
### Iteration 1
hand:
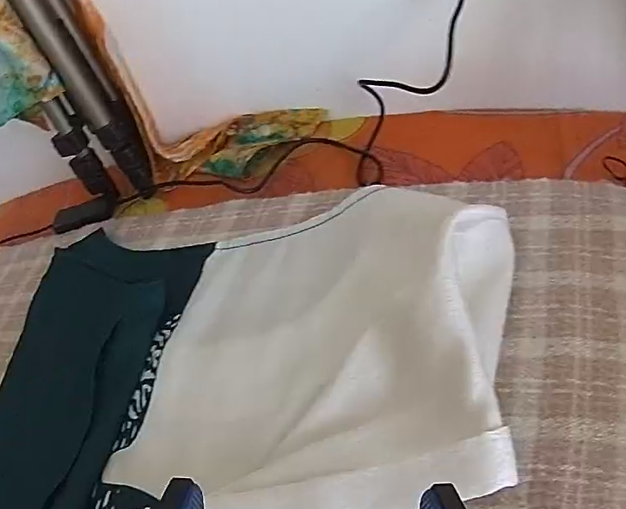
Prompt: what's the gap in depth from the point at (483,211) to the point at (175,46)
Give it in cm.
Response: 9.5 cm


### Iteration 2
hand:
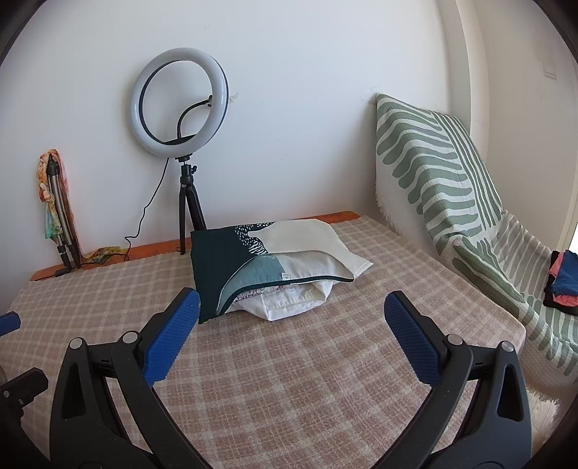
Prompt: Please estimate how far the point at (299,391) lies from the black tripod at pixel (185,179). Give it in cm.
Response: 45.1 cm

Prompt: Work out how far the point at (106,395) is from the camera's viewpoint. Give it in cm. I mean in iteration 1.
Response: 27.2 cm

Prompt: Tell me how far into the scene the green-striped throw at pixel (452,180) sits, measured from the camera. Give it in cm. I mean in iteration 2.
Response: 54.1 cm

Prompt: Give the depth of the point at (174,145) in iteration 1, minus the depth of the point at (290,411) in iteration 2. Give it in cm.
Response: 24.1 cm

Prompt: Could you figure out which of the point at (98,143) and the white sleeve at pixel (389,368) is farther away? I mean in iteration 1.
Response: the point at (98,143)

